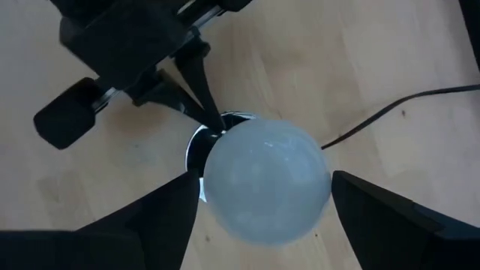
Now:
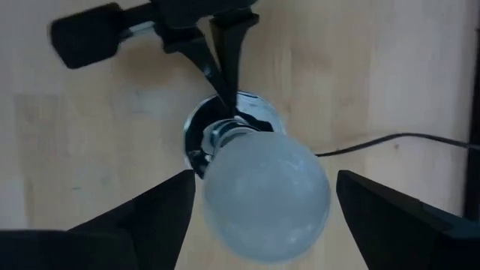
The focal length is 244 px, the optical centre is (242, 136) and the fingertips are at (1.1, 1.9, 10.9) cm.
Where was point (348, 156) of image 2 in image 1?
[354, 138]
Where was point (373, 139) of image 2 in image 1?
[376, 113]
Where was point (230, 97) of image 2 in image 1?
[216, 122]
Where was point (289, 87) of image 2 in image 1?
[270, 93]
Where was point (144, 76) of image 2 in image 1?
[136, 128]
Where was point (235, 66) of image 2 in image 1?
[208, 94]
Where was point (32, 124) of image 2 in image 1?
[58, 201]
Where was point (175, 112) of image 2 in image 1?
[174, 150]
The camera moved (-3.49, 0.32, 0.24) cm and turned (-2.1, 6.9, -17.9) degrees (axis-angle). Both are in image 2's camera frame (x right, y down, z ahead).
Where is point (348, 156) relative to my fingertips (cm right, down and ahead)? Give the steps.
In image 1: (354, 138)
Lens distortion: small
Corrected for the turn = (354, 138) rotated by (2.1, -6.9, 17.9) degrees = (316, 158)
Parallax in x = 316 - 348 = -32 px
Pixels from centre = 316 - 242 = 74 px
Depth = (focal length · move right - pixels from centre · move ahead) / parallax = (244 · (-3.49) - 74 · 0.24) / (-32) = (-851.56 - 17.76) / (-32) = -869.32 / (-32) = 27.2 cm
Right of the camera = (x - centre x) · depth / focal length = (348 - 242) · 27.2 / 244 = 11.8 cm
Down from the camera = (y - centre y) · depth / focal length = (156 - 136) · 27.2 / 244 = 2.2 cm
Offset = (right, down, depth) - fingertips = (11.8, 2.2, 27.2) - (1.1, 1.9, 10.9) = (10.7, 0.3, 16.3) cm
If I closed now, would that point be between the fingertips? no
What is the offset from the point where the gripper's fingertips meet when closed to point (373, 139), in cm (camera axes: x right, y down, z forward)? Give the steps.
In image 1: (376, 113)
Lens distortion: small
Corrected for the turn = (376, 113) rotated by (2.1, -6.9, 17.9) degrees = (342, 141)
Parallax in x = 342 - 373 = -31 px
Pixels from centre = 342 - 242 = 100 px
Depth = (focal length · move right - pixels from centre · move ahead) / parallax = (244 · (-3.49) - 100 · 0.24) / (-31) = (-851.56 - 24) / (-31) = -875.56 / (-31) = 28.2 cm
Right of the camera ≈ 15.3 cm
Down from the camera ≈ 0.4 cm
Offset = (right, down, depth) - fingertips = (15.3, 0.4, 28.2) - (1.1, 1.9, 10.9) = (14.2, -1.5, 17.3) cm
If I closed now, would that point be between the fingertips? no
